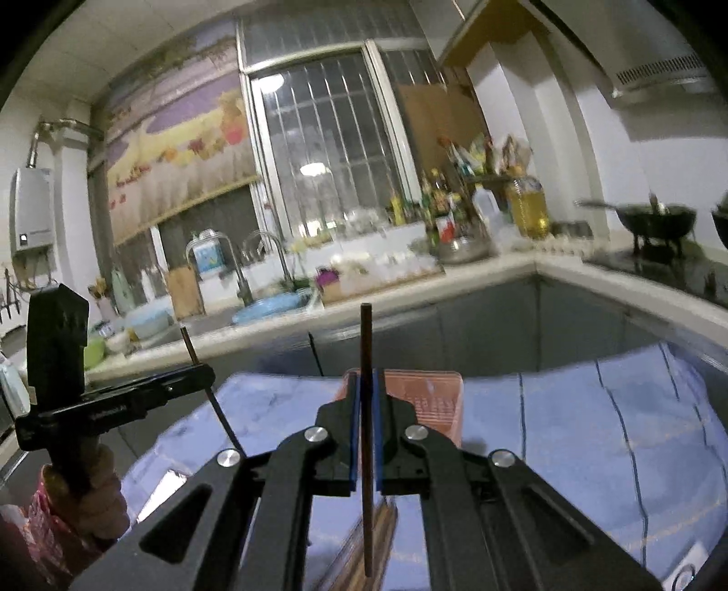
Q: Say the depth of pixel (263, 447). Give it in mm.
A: It's 431 mm away.
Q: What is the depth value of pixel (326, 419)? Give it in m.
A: I'd estimate 0.088 m.
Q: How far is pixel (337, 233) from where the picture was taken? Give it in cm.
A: 127.6 cm or so.
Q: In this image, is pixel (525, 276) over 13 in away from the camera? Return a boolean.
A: True
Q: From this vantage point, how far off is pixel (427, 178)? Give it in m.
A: It's about 1.259 m away.
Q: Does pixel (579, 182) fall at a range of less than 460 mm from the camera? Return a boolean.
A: False
